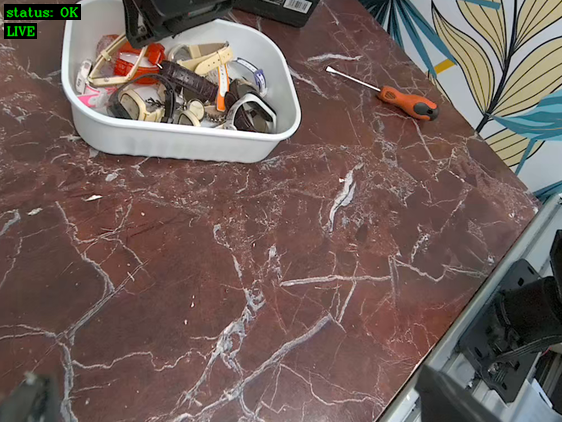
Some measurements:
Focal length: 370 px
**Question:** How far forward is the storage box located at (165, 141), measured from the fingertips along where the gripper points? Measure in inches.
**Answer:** 11.1 inches

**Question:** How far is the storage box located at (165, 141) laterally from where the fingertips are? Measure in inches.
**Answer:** Left 2.7 inches

